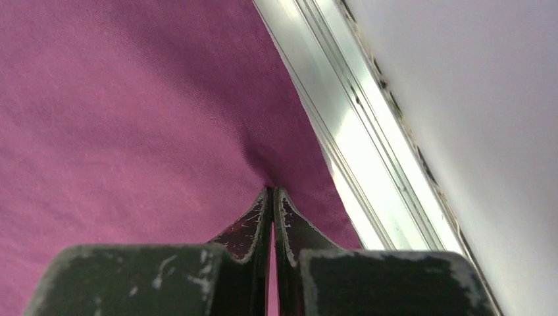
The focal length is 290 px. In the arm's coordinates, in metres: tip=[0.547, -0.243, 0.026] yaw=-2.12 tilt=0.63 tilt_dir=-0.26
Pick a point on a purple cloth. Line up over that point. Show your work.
Purple cloth: at (154, 120)
Spot straight below the gripper: (276, 190)
Error right in the image ≈ -0.065 m
Error up in the image ≈ 0.039 m
Image right, in the arm's axes = (cos(yaw), sin(yaw)) = (cos(-2.12), sin(-2.12)) = (-0.522, -0.853)
Image up, in the arm's axes = (-sin(yaw), cos(yaw)) = (0.853, -0.522)
Move = error right × image right + error up × image up = -0.065 × (-0.522, -0.853) + 0.039 × (0.853, -0.522) = (0.067, 0.035) m
Goal = tip + move = (0.547, -0.243) + (0.067, 0.035) = (0.614, -0.208) m
Length of the move = √(0.067² + 0.035²) = 0.076 m
Already lined up (within 0.02 m)? 0.076 ≥ 0.02, so no
